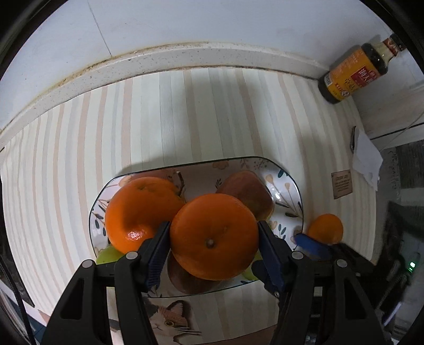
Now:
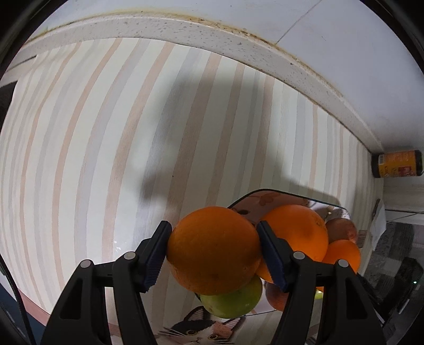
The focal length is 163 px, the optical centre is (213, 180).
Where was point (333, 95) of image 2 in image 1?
[193, 50]
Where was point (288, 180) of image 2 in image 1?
[161, 157]
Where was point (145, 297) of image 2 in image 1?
hidden
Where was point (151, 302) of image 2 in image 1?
hidden
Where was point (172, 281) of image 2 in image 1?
hidden
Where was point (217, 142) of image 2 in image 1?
[94, 156]
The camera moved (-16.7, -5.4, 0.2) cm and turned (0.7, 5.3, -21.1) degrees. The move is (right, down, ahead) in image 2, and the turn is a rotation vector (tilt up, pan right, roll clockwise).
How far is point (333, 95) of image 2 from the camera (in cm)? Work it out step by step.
Same point in image 1: (193, 50)
Lens distortion: too large to triangulate
Depth by eye ≈ 18.0 cm
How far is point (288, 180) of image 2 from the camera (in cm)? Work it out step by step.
Same point in image 1: (161, 157)
Lens distortion: too large to triangulate
Depth by eye ≈ 19.3 cm
